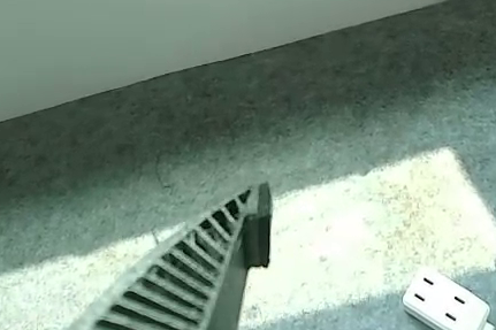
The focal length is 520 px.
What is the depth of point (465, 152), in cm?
39.8
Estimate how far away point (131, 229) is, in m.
0.40
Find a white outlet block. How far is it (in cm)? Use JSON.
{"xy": [445, 306], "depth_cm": 32.3}
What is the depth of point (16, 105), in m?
0.46
